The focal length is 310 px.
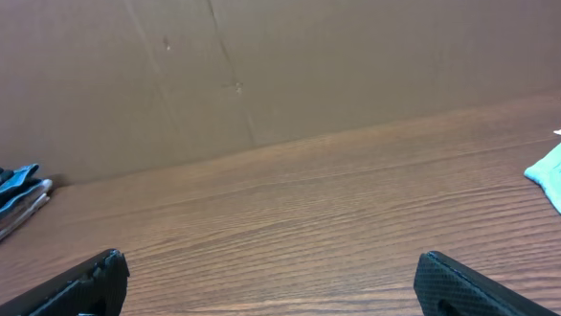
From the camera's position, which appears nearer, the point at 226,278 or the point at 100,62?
the point at 226,278

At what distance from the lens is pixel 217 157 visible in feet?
2.150

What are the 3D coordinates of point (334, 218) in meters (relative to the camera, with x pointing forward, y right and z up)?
(0.396, 0.068, -0.076)

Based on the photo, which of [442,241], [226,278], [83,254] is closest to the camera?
[442,241]

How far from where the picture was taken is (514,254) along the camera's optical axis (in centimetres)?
29.2

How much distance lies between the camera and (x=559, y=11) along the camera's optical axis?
1.695 feet

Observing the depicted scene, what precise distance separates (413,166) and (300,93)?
0.807 feet

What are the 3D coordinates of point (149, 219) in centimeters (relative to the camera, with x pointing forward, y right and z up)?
(49.8, -21.2, -10.0)

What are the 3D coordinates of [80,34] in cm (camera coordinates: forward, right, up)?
(55.3, -36.8, 22.7)

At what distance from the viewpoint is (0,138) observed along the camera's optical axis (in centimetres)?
66.4

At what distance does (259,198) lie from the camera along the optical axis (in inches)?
18.79

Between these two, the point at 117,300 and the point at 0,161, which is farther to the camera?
the point at 0,161

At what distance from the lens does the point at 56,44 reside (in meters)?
0.563

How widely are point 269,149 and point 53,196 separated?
1.662 ft

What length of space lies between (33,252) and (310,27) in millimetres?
594

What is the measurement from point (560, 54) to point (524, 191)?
0.353 metres

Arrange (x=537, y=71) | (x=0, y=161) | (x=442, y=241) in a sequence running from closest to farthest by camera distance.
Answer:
(x=442, y=241)
(x=537, y=71)
(x=0, y=161)

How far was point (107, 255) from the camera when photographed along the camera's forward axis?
0.280 feet

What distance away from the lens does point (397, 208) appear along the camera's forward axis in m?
0.385

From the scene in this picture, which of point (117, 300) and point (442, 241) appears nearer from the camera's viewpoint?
point (117, 300)

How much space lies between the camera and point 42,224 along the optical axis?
571 mm

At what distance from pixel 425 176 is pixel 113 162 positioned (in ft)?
2.054

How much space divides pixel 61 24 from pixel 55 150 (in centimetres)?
28.3
